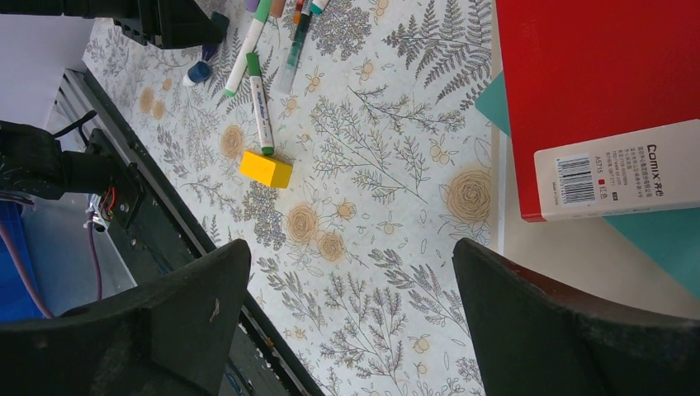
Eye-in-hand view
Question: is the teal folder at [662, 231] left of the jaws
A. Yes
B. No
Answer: B

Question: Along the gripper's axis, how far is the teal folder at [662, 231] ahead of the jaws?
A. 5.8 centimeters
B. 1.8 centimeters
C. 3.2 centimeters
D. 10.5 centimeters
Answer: C

